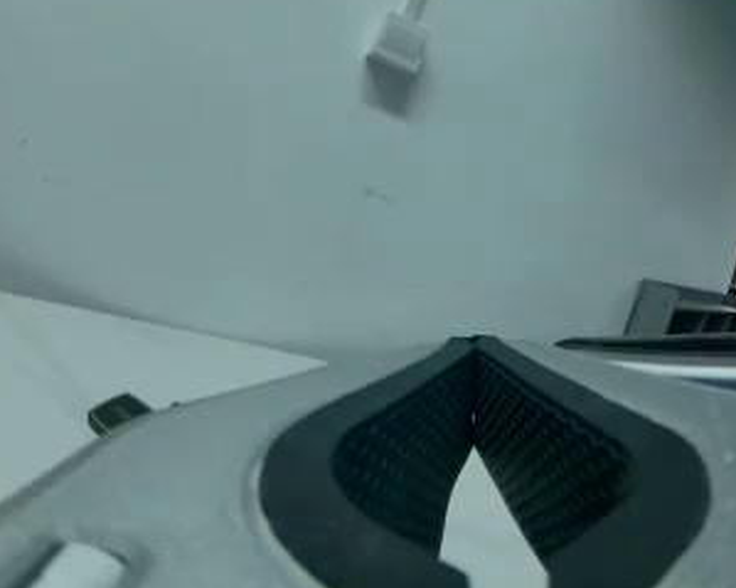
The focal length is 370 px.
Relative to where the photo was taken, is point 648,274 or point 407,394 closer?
point 407,394

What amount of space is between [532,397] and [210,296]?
0.658m

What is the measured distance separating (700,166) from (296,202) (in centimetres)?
140.1

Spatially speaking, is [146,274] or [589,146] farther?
[589,146]

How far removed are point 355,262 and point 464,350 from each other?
61.2cm

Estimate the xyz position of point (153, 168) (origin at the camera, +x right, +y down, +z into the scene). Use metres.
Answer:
(-0.347, -0.172, 0.565)

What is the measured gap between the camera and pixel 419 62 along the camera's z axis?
0.548m

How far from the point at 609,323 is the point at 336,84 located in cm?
104.4

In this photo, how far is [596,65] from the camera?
2.242 ft

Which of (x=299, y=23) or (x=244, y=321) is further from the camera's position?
(x=244, y=321)

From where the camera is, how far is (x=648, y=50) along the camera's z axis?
70.9 centimetres

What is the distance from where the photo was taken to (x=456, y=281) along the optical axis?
79.8 centimetres

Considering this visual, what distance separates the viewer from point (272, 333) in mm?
723

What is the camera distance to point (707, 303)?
40.23 inches

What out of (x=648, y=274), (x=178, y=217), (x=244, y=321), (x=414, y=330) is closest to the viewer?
(x=178, y=217)

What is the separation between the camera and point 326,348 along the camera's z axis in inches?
30.09

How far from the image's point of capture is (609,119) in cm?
75.7

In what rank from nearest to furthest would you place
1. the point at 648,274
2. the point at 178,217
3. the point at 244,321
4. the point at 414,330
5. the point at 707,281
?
the point at 178,217 → the point at 244,321 → the point at 414,330 → the point at 648,274 → the point at 707,281

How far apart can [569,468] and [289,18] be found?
26.29 inches

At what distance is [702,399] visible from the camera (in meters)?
0.063

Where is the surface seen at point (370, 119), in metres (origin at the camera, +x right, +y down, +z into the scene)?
(-0.007, -0.301, 0.613)

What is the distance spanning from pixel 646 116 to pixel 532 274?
2.007 feet

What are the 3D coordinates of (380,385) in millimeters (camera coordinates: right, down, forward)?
(3, 22, 94)
